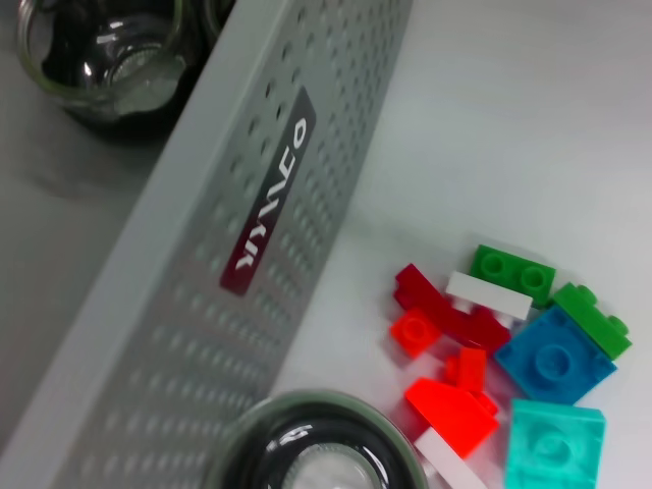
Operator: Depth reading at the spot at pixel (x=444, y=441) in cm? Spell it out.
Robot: Twenty-three centimetres
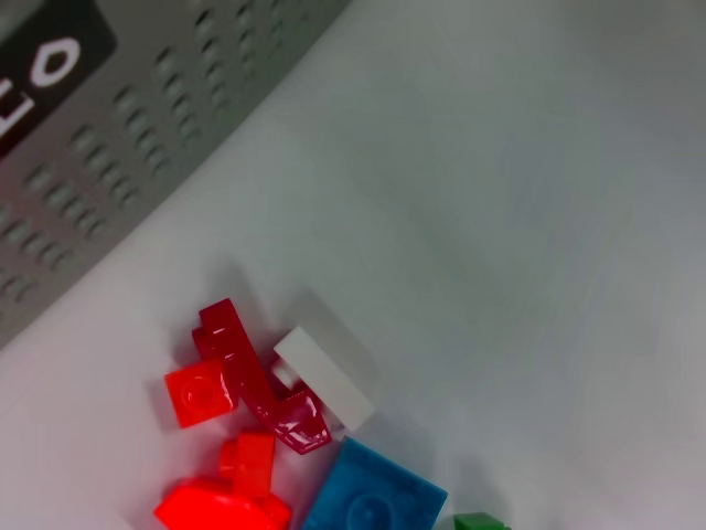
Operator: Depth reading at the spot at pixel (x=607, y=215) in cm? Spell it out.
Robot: Twenty-one centimetres
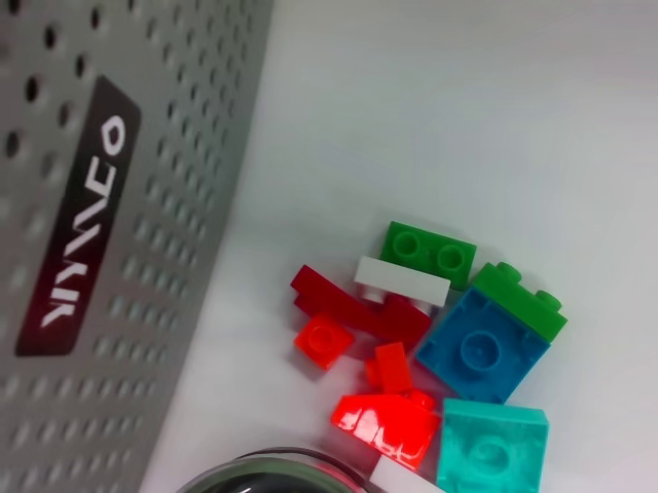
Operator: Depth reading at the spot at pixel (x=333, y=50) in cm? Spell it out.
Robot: Twenty-five centimetres
